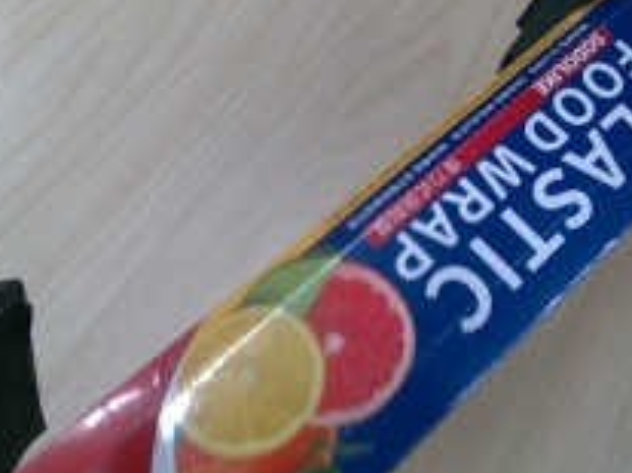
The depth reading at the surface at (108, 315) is 24 cm.
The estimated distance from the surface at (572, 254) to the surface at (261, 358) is 7 cm.
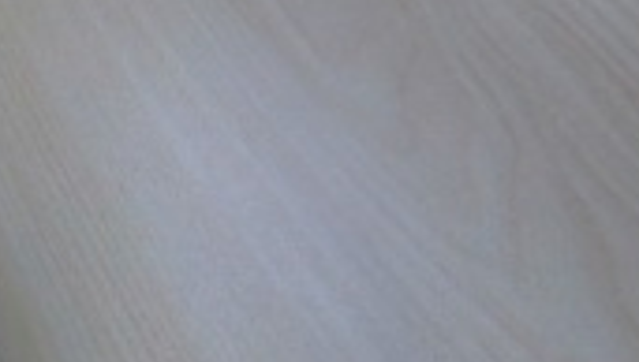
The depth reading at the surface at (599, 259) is 18 cm.
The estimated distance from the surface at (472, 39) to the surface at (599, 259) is 7 cm.
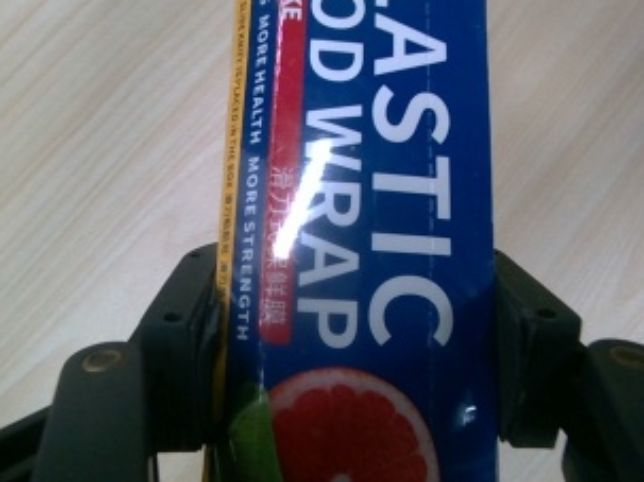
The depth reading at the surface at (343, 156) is 9 cm.
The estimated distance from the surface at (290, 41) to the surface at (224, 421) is 7 cm.
